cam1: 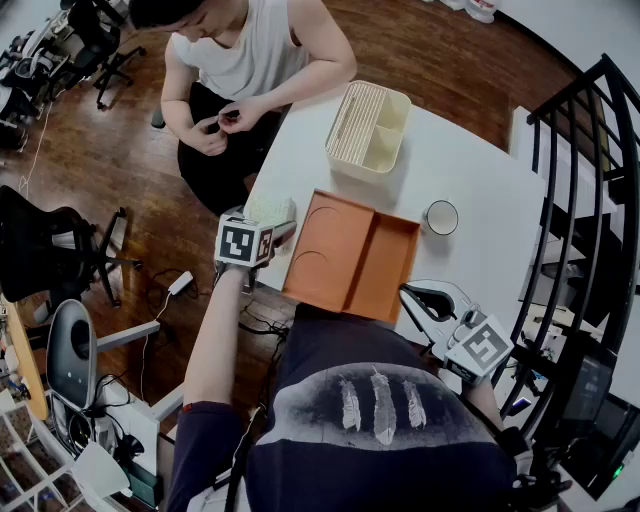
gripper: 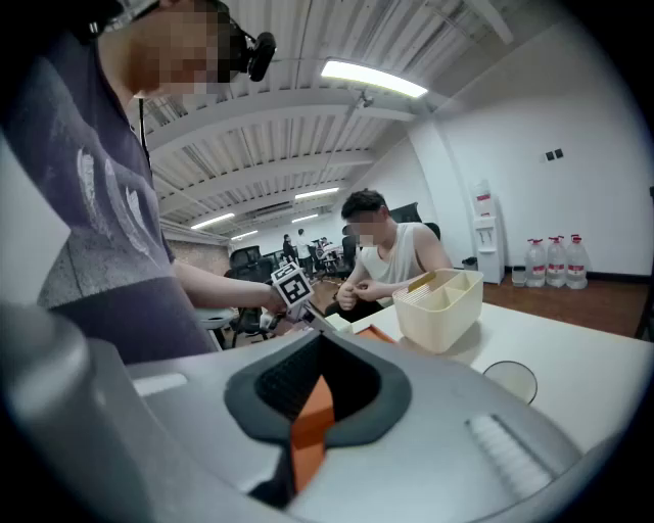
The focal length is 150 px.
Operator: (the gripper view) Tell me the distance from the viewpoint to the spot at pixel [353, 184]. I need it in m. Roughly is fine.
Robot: 4.3
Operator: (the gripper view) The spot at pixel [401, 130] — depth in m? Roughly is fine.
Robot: 2.3
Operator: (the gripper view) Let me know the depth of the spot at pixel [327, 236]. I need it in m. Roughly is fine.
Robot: 4.8
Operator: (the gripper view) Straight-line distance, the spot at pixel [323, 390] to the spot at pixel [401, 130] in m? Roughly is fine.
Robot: 3.7
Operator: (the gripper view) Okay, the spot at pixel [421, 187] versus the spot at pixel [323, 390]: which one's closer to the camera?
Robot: spot at pixel [323, 390]
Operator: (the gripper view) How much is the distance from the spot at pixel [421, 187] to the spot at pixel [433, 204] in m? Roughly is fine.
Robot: 0.5
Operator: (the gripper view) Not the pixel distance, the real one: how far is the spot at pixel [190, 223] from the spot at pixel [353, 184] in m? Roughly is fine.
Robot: 5.2
